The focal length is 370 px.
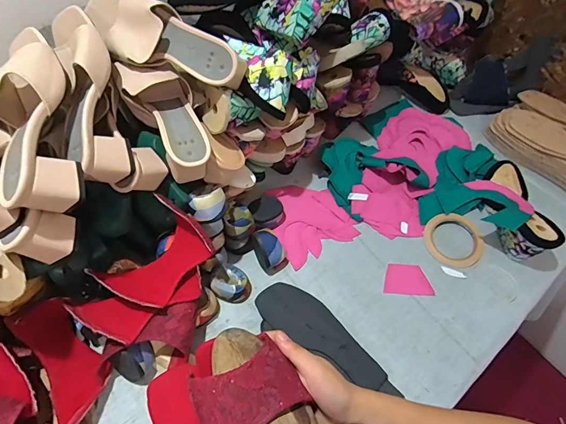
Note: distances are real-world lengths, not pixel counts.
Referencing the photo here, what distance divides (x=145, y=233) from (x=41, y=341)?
194 mm

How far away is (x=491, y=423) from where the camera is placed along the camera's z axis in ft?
1.160

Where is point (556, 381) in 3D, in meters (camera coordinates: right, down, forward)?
(0.935, 0.577, 1.267)

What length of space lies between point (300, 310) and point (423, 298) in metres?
0.206

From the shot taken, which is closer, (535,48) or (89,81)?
(89,81)

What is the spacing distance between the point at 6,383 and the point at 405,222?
646mm

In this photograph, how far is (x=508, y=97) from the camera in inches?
33.73

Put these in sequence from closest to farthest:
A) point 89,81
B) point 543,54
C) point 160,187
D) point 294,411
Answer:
point 294,411, point 89,81, point 160,187, point 543,54

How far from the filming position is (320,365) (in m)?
0.360

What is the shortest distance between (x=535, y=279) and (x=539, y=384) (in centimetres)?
86.6

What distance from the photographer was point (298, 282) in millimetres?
609

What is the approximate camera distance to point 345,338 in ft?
1.795

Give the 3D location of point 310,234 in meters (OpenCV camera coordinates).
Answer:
(0.049, 0.040, 0.656)

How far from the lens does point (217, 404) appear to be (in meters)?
0.327

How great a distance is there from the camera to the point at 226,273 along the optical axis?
0.578 meters

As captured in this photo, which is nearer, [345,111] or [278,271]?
[278,271]

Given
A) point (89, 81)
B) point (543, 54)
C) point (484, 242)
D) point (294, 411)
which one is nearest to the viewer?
point (294, 411)

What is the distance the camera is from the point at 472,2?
79.0 centimetres

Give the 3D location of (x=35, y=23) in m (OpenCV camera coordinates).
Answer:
(-0.332, -0.253, 0.491)

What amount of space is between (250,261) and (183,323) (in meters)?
0.164

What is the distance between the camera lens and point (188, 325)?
1.656 feet

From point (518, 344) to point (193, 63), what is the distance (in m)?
1.427
